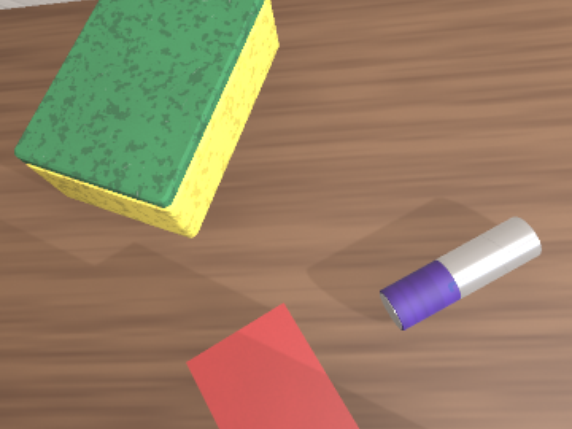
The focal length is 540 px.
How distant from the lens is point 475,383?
0.169 meters

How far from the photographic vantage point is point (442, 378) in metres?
0.171

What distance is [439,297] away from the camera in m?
0.167

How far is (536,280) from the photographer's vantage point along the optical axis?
0.178 m

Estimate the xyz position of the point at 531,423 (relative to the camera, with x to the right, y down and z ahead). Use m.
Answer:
(0.073, 0.062, 0.164)

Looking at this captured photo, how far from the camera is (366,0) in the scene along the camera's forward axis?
0.736 ft

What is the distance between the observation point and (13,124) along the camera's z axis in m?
0.223

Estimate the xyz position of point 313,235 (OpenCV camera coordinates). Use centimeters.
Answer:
(1.0, 0.7, 19.2)

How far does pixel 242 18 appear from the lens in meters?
0.182

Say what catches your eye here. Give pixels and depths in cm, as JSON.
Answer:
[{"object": "block", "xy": [280, 417], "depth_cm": 14.5}, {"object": "battery", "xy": [459, 272], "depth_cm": 16.7}, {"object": "sponge", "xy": [154, 91], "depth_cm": 17.6}]

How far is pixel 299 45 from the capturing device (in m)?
0.221
